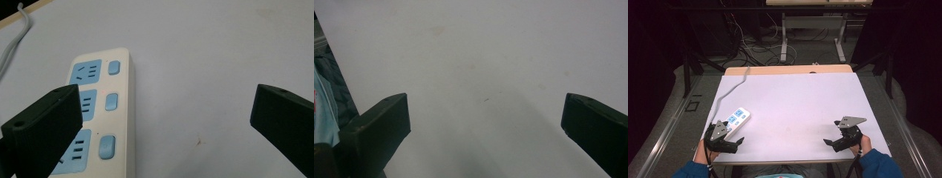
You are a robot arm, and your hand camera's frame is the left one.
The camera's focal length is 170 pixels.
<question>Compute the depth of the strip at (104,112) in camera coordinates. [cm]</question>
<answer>15.5 centimeters</answer>
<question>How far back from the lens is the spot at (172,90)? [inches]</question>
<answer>7.5 inches</answer>
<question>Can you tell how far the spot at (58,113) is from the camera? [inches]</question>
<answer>2.8 inches</answer>
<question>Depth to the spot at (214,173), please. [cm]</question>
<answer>14.1 centimeters</answer>
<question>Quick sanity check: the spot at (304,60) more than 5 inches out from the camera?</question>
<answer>yep</answer>
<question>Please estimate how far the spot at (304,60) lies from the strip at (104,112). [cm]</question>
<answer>21.1 centimeters</answer>
